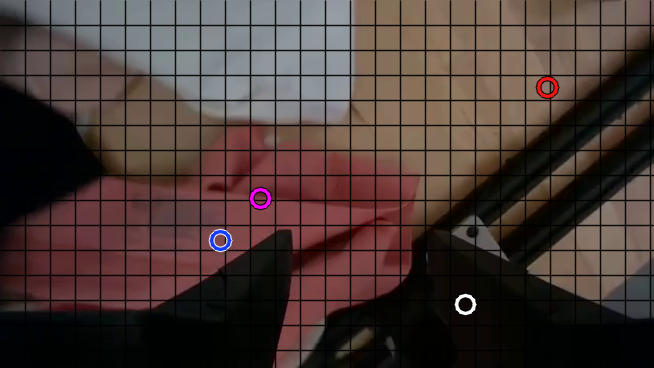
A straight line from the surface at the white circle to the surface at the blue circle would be fifteen centimetres long.
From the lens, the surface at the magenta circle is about twenty centimetres away.
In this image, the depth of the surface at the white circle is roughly eight centimetres.
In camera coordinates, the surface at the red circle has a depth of twenty-five centimetres.
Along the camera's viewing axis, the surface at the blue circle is nineteen centimetres out.
